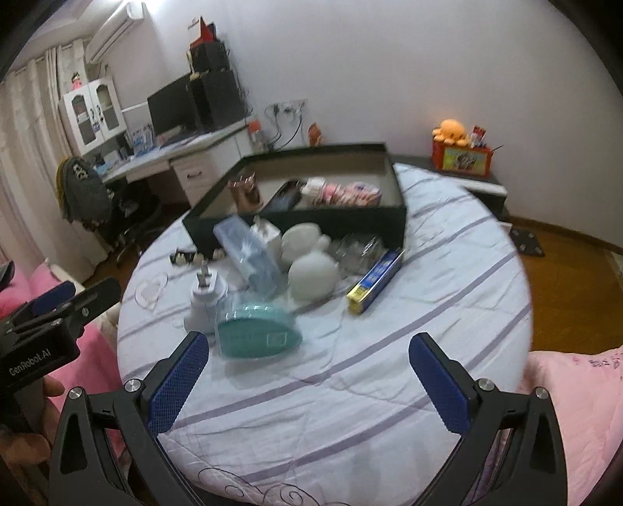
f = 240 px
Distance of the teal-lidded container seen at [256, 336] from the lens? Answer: About 7.1in from the camera.
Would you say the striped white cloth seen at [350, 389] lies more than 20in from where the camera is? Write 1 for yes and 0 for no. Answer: 0
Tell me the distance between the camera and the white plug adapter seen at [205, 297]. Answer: About 7.6in.
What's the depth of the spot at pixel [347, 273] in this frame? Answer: The spot at pixel [347, 273] sits about 9.6in away.
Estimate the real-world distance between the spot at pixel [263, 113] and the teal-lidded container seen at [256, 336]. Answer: Best guess: 61.4in.
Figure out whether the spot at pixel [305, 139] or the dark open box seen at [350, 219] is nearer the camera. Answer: The dark open box seen at [350, 219] sits closer.
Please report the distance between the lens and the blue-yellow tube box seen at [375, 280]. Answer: Estimated at 8.3in.
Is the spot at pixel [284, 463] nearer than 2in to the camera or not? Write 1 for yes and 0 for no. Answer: 0
